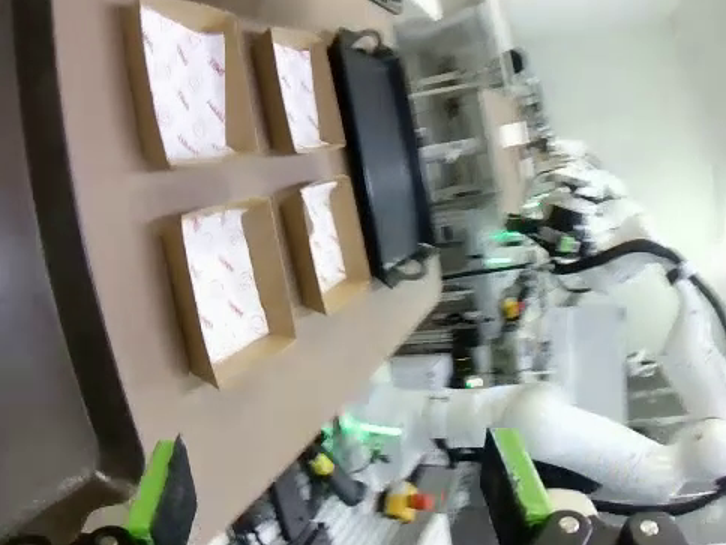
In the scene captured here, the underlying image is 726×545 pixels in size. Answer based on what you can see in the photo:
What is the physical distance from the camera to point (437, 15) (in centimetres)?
150.6

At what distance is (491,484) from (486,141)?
2.492 metres

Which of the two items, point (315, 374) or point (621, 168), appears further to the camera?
point (621, 168)

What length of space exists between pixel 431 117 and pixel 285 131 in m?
3.739

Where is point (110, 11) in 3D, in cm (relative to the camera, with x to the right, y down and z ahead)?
(-20.3, -21.1, 37.0)

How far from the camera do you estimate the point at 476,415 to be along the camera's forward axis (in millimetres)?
962

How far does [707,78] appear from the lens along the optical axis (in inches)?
133.64

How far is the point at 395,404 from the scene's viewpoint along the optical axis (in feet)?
3.416

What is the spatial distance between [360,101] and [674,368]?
732mm

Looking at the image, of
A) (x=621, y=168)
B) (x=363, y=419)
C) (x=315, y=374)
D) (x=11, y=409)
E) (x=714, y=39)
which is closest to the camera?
(x=11, y=409)

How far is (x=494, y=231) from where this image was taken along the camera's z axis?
8.936ft

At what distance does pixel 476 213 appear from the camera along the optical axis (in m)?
2.544

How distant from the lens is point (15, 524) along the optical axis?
0.263 m

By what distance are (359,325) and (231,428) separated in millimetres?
291

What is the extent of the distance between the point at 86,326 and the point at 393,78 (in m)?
0.771

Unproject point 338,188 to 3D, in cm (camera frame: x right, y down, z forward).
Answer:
(-3.2, -10.9, 70.2)

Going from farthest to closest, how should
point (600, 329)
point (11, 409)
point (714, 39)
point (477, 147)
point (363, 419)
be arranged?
point (714, 39) → point (600, 329) → point (477, 147) → point (363, 419) → point (11, 409)

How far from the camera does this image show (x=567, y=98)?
3961 millimetres

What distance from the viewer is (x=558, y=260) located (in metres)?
0.937

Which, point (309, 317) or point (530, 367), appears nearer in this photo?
point (309, 317)

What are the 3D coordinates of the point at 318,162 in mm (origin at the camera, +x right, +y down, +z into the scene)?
(-55, -137, 671)

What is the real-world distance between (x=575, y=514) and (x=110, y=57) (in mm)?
425

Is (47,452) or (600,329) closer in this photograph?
(47,452)
